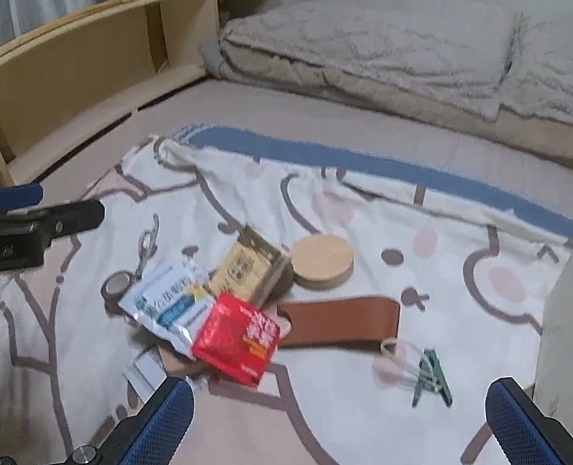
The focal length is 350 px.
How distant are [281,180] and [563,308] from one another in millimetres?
351

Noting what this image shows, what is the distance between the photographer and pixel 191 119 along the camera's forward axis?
0.675 metres

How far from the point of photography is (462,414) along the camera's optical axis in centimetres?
20.7

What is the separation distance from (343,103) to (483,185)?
0.372 m

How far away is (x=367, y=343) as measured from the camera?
0.880ft

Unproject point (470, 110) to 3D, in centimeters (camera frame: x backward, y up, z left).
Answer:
(-56.2, 24.1, -32.9)

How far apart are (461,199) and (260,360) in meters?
0.276

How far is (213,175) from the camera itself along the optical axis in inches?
18.19

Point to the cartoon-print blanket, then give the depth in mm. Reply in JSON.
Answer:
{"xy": [282, 456], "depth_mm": 206}

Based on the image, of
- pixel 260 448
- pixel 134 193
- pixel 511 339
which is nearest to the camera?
pixel 260 448

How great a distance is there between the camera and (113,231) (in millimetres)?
411

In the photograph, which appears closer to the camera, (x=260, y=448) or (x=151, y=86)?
(x=260, y=448)

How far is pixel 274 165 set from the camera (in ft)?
1.558

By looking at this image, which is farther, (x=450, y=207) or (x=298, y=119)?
(x=298, y=119)

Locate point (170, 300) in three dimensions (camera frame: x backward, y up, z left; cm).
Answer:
(-28.1, -5.4, 9.9)

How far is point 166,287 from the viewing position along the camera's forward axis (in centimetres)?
29.1

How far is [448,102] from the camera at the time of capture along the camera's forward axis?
582 millimetres

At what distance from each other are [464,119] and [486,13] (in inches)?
13.27
